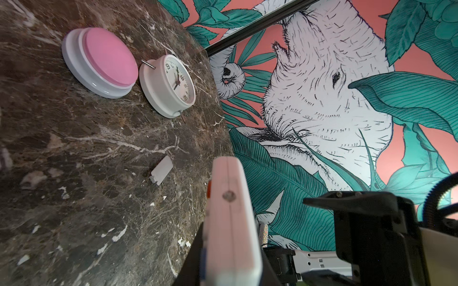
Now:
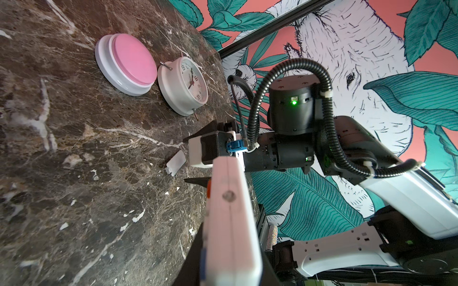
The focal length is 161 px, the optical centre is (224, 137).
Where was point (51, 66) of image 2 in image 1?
[3, 65]
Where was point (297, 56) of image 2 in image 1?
[285, 54]
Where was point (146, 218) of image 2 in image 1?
[129, 235]
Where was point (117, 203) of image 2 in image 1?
[94, 222]
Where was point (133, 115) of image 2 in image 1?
[111, 120]
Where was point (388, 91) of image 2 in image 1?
[371, 90]
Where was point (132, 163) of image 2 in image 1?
[111, 175]
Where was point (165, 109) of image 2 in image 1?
[149, 112]
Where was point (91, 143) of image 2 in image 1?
[59, 155]
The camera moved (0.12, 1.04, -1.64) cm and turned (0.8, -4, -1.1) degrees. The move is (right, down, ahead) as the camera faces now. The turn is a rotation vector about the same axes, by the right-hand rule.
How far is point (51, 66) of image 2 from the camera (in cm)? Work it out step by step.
Match in image 1: (3, 65)
Lens distortion: small
Without the rotation = (3, 65) rotated by (-0.8, 4, 1.1) degrees = (35, 70)
Shift in x = 35 − 51 = -16 px
Pixels from centre = 35 − 224 = -189 px
Depth = (focal length × move right − pixels from centre × move ahead) / shift = (161 × 0.12 − (-189) × (-1.64)) / (-16) = (19.32 − 309.96) / (-16) = -290.64 / (-16) = 18.2 cm
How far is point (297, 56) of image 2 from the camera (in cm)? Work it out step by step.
Match in image 1: (285, 54)
Lens distortion: small, but non-square pixels can throw off triangulation
Estimated depth ≈ 69.7 cm
